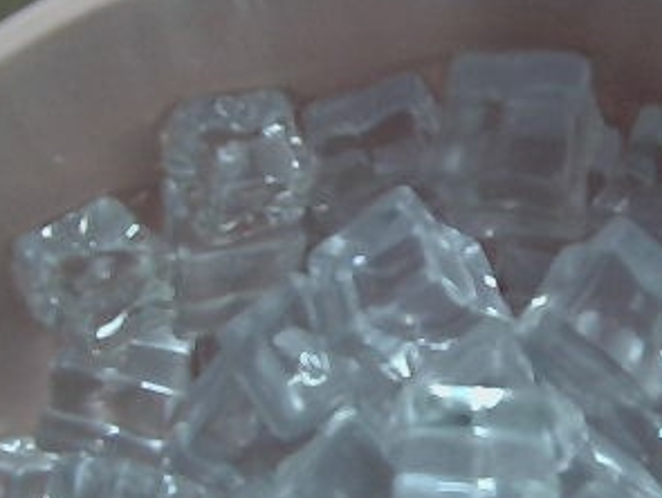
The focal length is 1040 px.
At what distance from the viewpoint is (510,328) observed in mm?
160

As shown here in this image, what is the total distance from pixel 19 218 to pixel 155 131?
0.025 m

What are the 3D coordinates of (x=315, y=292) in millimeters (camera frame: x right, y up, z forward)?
(-2, -7, 169)

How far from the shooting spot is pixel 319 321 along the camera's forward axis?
169 mm

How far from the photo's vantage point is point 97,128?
15.7cm

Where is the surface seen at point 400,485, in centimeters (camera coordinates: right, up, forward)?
(0.9, -3.1, 13.4)

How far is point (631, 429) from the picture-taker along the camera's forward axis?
0.516 feet

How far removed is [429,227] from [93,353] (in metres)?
0.062

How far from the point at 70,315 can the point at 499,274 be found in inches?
2.81

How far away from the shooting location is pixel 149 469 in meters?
0.176

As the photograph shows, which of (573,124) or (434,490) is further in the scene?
(573,124)

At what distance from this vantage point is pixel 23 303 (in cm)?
18.0

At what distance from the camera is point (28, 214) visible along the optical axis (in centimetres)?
16.7

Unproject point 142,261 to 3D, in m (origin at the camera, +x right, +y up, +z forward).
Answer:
(-0.031, -0.002, 0.176)

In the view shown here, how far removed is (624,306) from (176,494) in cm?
8.0

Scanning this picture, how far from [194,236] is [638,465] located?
3.17 inches

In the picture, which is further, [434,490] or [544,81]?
[544,81]

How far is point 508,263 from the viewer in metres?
0.162

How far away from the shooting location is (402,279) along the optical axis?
0.163 metres

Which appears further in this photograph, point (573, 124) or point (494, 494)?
point (573, 124)
